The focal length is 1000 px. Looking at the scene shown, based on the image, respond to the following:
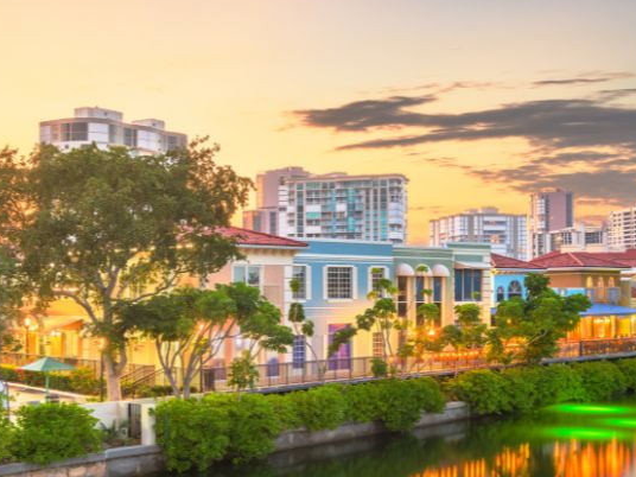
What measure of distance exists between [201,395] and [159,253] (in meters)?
4.97

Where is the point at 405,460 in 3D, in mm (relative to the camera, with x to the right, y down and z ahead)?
(3084, 7913, 35484)

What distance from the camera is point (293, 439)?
35.4 m

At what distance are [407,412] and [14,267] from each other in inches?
642

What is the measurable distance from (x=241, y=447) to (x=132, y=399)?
15.7 feet

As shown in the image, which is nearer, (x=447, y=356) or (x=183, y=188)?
(x=183, y=188)

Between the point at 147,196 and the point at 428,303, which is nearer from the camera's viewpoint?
the point at 147,196

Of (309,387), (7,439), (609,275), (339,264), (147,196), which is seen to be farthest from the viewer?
(609,275)

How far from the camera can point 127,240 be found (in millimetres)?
31341

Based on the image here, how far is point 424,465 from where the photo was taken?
114 feet

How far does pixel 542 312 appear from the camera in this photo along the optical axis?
47397 millimetres

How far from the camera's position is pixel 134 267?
33.5 metres

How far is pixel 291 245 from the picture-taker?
139 ft

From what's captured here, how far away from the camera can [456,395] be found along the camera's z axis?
144ft

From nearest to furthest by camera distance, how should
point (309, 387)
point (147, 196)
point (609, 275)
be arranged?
point (147, 196), point (309, 387), point (609, 275)

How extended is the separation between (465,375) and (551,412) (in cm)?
663

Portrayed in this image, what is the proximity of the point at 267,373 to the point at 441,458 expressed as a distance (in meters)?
7.07

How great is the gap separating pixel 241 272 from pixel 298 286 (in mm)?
2443

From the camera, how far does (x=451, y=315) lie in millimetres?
50446

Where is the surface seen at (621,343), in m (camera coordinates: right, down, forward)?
(17.60, 6.13, 59.03)

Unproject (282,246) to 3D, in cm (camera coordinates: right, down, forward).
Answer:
(-150, 33, 4215)

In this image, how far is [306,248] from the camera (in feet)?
144

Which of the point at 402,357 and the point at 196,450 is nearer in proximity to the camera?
the point at 196,450
